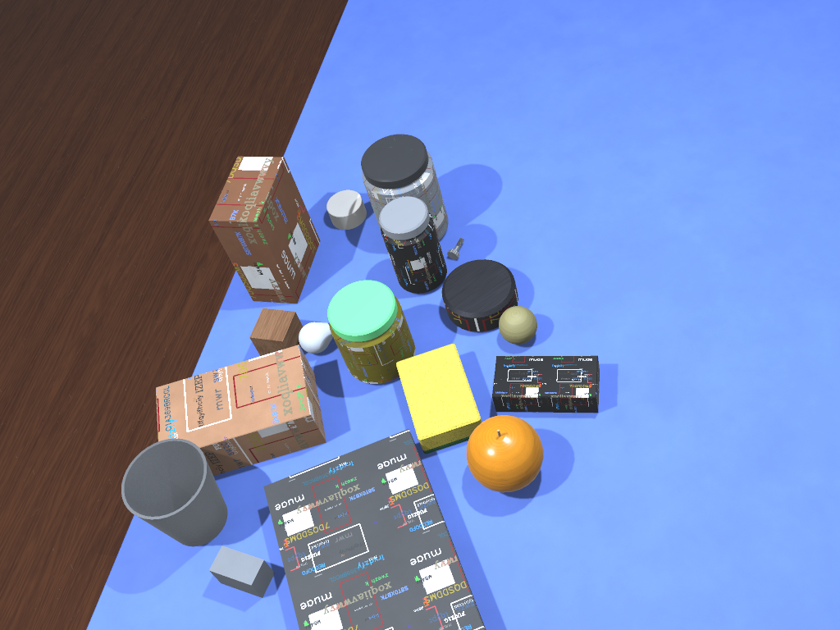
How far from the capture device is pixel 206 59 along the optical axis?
2.84m

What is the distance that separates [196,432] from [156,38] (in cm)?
219.3

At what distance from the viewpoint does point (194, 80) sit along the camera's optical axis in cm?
278.8

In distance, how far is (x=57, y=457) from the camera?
208.5 cm

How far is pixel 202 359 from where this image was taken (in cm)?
119.2

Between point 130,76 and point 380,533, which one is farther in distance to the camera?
point 130,76

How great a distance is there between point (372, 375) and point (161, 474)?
247 millimetres

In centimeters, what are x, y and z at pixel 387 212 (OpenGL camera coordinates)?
(-3.7, 11.5, -111.7)

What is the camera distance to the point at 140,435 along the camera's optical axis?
207.4cm

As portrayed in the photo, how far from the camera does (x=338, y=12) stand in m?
2.84

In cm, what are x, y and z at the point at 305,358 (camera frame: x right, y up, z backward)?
(-12.9, -4.8, -111.4)

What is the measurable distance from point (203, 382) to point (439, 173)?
0.42 m

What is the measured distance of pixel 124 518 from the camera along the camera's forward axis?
77.13 inches

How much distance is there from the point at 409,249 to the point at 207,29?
2067 mm

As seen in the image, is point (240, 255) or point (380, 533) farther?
point (240, 255)

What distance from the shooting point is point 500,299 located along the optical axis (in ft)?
3.64

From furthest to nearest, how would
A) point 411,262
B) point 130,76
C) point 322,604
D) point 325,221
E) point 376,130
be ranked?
point 130,76
point 376,130
point 325,221
point 411,262
point 322,604
